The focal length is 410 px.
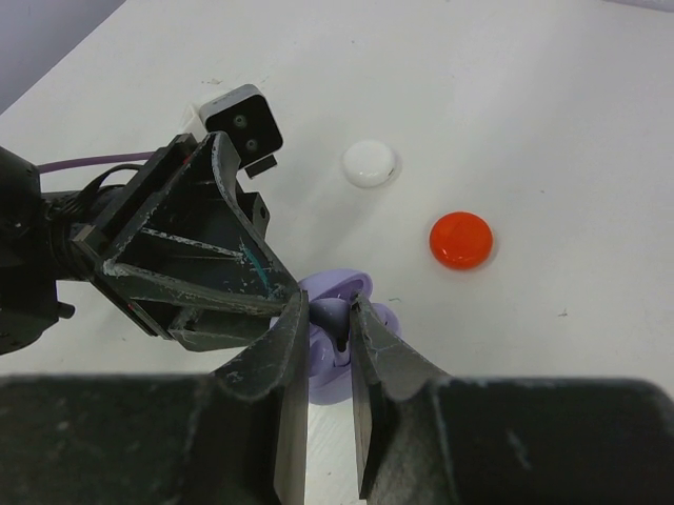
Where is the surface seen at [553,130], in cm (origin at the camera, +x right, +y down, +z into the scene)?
(19.6, -11.1, 36.9)

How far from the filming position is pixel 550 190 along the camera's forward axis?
345mm

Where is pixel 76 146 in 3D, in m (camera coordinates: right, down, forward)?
(-0.317, -0.130, 0.495)

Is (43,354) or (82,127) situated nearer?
(43,354)

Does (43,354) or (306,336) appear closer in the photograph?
(306,336)

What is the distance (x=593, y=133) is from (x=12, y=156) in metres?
0.42

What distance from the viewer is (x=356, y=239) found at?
1.188 feet

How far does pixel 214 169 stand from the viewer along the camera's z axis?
0.659 feet

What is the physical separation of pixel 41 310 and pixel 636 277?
40.7 centimetres

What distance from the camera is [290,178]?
40.7cm

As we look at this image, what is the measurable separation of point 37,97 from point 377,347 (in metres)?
0.67

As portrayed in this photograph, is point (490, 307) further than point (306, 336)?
Yes

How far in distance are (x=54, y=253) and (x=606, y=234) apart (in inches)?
14.88

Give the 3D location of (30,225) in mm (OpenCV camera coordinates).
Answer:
(-162, -15, 215)

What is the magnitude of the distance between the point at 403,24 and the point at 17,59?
0.55 m

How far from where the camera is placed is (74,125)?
513 millimetres

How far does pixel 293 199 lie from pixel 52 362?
0.27 metres

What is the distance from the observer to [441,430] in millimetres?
36

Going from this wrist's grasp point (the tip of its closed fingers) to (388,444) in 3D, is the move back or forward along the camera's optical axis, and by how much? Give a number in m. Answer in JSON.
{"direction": "back", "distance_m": 0.095}

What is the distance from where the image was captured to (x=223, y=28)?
536 millimetres

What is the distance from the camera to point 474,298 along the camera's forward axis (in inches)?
12.57

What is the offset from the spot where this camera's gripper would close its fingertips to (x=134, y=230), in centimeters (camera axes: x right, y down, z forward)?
(-8.5, -2.7, 2.6)

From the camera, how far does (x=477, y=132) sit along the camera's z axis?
0.39 meters

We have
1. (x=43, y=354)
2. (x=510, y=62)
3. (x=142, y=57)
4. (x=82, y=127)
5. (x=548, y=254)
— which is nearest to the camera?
(x=548, y=254)

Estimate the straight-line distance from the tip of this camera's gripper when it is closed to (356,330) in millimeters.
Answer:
45

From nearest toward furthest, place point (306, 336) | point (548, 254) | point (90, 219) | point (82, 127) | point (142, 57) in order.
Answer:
point (306, 336)
point (90, 219)
point (548, 254)
point (82, 127)
point (142, 57)

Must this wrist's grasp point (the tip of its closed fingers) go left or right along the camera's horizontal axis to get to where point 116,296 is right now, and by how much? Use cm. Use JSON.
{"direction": "left", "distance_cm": 9.7}
